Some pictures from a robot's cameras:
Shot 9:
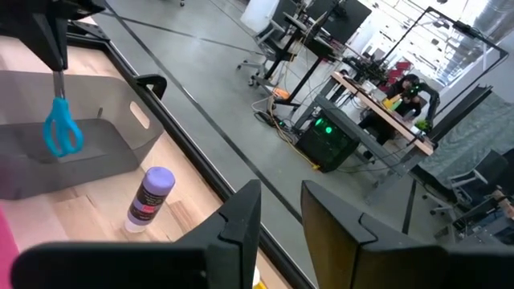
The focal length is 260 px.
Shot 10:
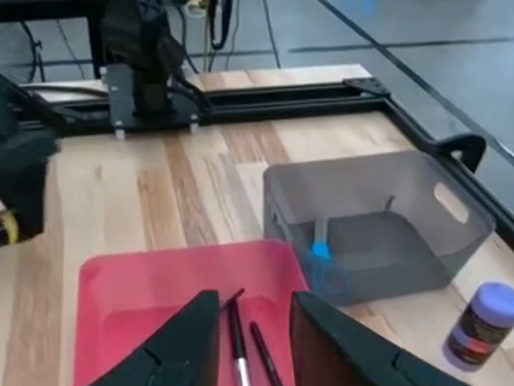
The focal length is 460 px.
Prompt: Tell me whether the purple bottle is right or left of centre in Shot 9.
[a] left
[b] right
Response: [a] left

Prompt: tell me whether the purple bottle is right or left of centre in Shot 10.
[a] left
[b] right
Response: [b] right

